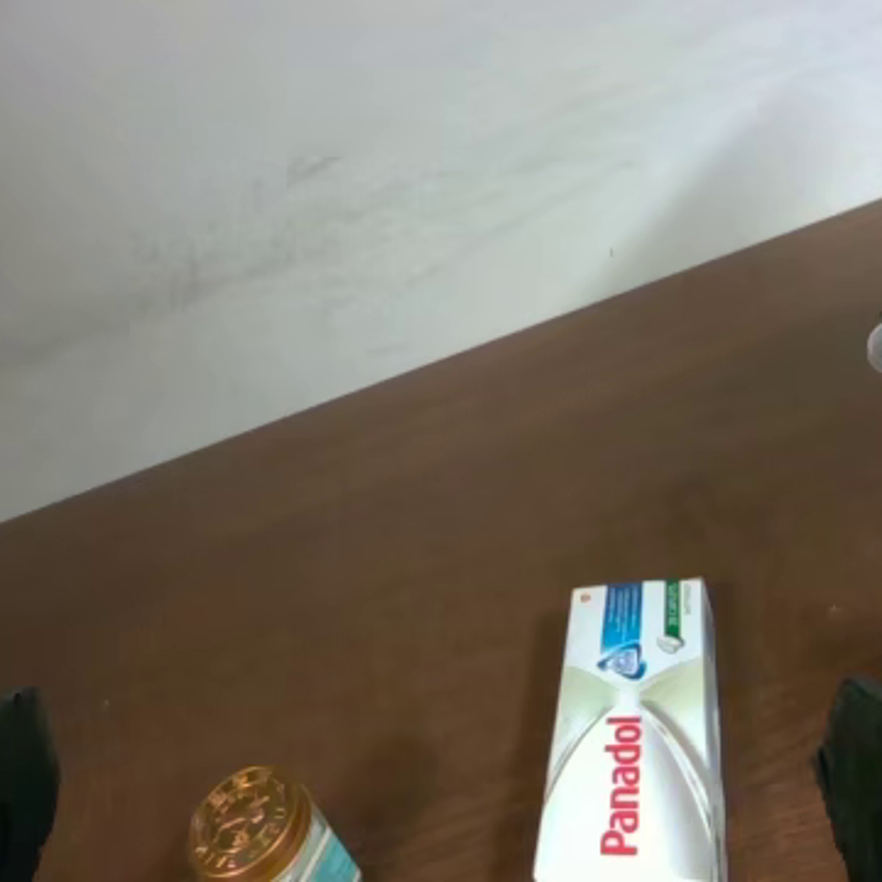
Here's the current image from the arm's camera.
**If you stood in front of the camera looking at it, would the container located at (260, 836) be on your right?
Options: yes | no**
yes

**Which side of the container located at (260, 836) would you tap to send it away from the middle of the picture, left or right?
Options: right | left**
right

